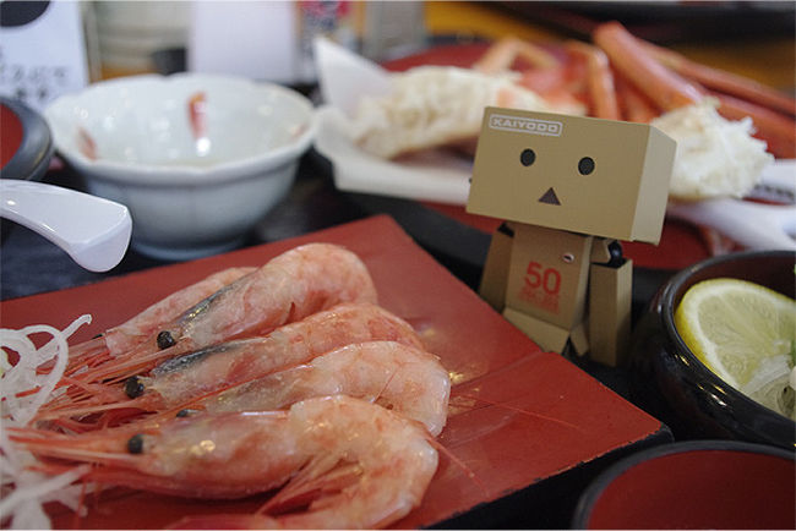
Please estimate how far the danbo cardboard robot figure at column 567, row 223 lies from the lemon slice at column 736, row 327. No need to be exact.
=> 0.06 m
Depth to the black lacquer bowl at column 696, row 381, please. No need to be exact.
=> 0.28 m
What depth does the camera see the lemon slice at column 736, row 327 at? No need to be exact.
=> 0.31 m
